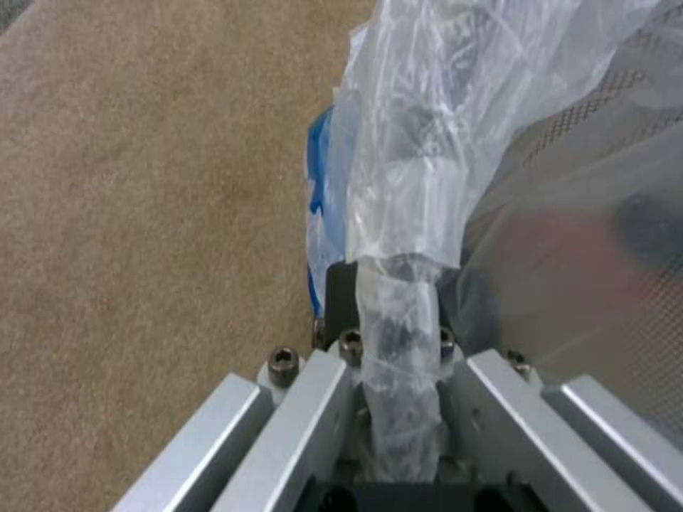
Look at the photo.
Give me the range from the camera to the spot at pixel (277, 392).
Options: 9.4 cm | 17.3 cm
9.4 cm
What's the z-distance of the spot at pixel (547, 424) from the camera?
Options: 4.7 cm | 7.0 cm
7.0 cm
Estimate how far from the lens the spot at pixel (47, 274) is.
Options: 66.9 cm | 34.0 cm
34.0 cm
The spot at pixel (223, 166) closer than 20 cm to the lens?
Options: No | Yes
No
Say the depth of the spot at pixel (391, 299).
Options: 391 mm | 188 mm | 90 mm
90 mm
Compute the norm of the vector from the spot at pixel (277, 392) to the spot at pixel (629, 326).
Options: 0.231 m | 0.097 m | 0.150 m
0.231 m
